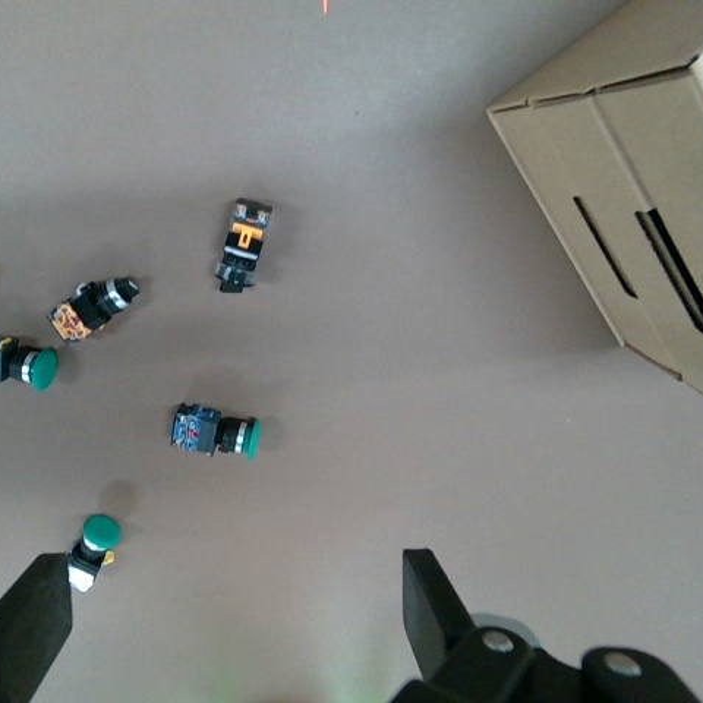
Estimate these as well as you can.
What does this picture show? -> Several small switch-like parts, some with green round caps, lie scattered on a plain pale surface near a cardboard box, with dark gripper parts at the bottom edge.
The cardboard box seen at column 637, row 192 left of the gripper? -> No
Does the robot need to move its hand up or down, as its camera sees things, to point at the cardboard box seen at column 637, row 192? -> Up
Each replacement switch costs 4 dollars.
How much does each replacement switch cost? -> Each replacement switch costs 4 dollars.
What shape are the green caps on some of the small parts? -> The green caps are round.
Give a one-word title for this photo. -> Components
